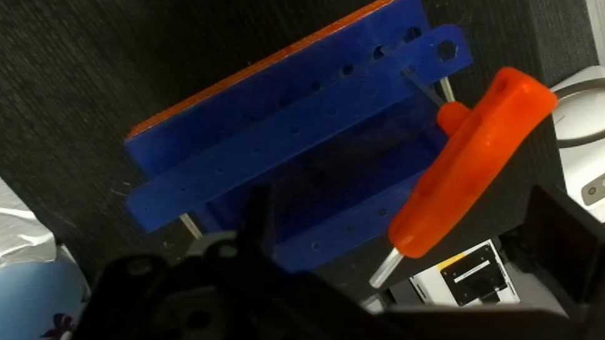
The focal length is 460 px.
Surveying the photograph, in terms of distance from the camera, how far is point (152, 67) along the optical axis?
27.9 cm

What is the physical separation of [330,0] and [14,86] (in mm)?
190

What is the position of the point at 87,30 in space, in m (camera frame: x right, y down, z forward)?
(-0.122, -0.079, 0.270)

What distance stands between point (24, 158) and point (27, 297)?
83mm

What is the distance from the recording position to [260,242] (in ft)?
0.406

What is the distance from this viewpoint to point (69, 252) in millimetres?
312

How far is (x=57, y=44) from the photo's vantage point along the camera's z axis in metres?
0.271

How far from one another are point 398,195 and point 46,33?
216mm

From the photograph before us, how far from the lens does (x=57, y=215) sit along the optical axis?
302mm

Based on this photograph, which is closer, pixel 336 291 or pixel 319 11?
pixel 336 291

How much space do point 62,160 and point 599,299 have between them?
0.292 m

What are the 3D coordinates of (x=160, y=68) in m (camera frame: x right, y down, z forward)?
(-0.084, -0.060, 0.280)

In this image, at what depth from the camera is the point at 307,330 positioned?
0.267 feet

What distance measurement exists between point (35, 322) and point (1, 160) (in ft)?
0.332

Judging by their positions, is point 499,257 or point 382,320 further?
point 499,257

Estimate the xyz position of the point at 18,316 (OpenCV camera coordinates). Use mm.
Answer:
(-152, 79, 252)

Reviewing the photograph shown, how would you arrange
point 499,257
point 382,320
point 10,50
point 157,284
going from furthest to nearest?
point 499,257 > point 10,50 > point 157,284 > point 382,320

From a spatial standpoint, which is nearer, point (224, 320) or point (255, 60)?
point (224, 320)

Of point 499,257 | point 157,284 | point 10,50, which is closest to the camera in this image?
point 157,284

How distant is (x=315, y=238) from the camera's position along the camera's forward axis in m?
0.241

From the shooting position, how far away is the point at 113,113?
0.285 meters

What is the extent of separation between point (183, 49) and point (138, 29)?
2.7 cm

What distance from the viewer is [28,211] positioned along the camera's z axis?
0.979 ft
